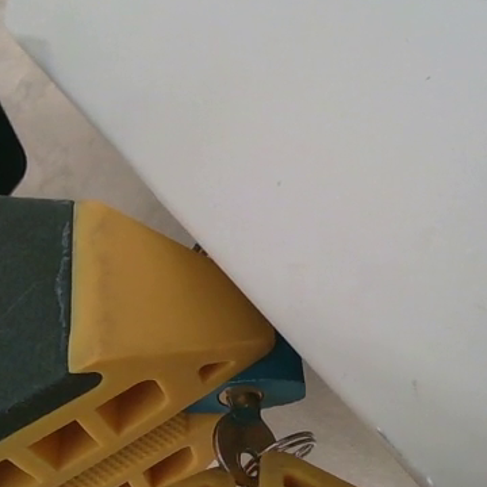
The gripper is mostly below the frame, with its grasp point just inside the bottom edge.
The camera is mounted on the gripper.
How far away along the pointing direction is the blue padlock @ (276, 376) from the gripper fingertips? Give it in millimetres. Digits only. 10
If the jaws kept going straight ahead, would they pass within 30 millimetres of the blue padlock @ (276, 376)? yes
